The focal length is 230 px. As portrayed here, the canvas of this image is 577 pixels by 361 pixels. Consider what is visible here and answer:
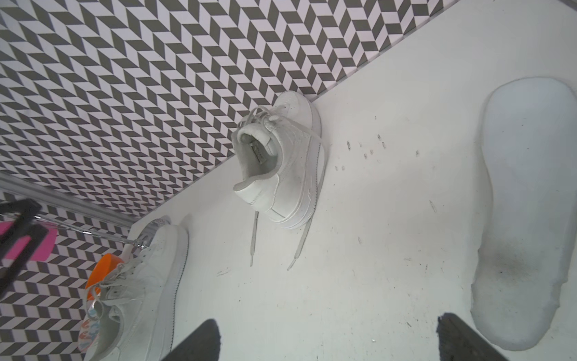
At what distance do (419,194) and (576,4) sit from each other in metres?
0.289

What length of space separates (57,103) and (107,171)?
204 mm

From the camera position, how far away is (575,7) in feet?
0.844

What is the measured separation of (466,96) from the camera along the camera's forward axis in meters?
0.286

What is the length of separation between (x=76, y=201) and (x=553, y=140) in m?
1.073

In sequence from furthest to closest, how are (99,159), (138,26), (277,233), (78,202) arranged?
(78,202) > (99,159) > (138,26) > (277,233)

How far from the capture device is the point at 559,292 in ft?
0.524

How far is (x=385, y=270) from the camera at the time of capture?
247mm

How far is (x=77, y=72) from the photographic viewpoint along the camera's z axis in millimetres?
485

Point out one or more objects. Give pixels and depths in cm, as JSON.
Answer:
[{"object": "white shoe", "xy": [281, 167], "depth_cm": 31.3}, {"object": "white insole", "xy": [530, 210], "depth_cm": 19.3}]

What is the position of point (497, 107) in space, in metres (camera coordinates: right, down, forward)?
(0.247, -0.081, 0.254)

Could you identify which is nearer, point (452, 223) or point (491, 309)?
point (491, 309)

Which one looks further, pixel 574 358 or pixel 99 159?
pixel 99 159

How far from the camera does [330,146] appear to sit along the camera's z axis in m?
0.389

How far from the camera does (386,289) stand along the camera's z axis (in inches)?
9.35

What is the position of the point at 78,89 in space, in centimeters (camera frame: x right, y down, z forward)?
(-41.1, -16.5, 51.1)

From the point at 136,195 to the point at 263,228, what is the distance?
1.866 ft

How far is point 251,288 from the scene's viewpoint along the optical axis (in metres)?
0.352
